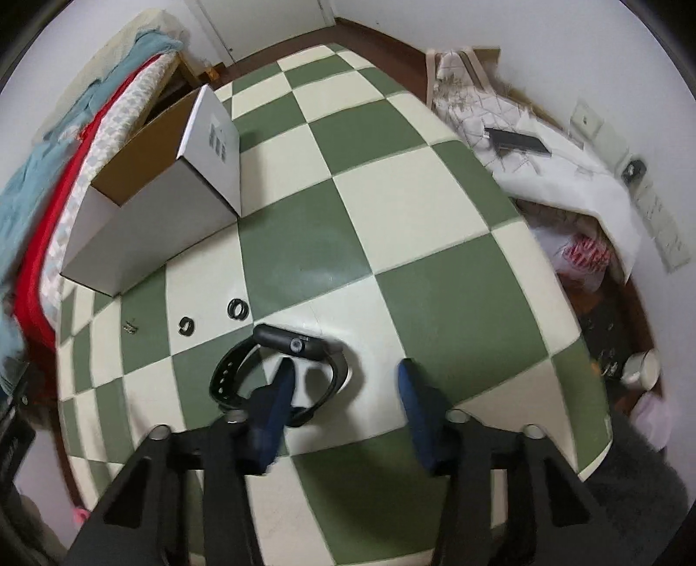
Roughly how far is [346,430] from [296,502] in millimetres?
55

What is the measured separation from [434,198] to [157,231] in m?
0.189

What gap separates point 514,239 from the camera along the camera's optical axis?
13.3 centimetres

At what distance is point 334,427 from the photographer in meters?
0.124

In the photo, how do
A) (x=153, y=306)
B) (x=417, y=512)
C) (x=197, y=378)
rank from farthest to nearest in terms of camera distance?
(x=153, y=306), (x=197, y=378), (x=417, y=512)

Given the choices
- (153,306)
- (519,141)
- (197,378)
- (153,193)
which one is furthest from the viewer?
(519,141)

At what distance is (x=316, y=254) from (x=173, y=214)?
10.2cm

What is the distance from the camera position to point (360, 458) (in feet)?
0.384

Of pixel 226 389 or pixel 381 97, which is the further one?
pixel 381 97

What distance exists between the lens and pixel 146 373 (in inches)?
6.25

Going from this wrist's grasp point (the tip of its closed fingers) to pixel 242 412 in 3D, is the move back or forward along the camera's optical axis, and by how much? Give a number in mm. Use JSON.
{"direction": "back", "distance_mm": 53}

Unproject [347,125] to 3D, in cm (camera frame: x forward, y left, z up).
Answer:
(18.6, -0.1, 13.8)

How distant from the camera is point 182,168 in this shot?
0.118 m

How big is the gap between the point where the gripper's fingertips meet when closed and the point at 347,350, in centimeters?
1.1

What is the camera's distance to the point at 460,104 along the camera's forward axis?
0.469 meters

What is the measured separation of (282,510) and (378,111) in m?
0.294

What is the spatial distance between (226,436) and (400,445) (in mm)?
86

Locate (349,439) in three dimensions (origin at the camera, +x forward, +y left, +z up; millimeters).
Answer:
(121, -1, -72)

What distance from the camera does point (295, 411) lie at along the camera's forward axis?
12.3cm

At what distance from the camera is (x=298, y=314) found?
0.147 metres

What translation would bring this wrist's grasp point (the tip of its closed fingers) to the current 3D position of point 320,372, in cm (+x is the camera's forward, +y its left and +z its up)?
(0.5, 1.4, -0.3)

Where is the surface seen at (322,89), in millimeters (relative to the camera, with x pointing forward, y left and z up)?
(215, 25, 213)

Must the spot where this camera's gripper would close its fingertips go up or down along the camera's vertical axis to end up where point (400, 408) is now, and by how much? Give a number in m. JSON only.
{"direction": "down", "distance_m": 0.018}

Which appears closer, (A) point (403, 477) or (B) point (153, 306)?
(A) point (403, 477)

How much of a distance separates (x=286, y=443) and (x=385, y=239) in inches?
4.95

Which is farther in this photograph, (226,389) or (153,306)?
(153,306)

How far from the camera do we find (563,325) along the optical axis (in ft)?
0.370
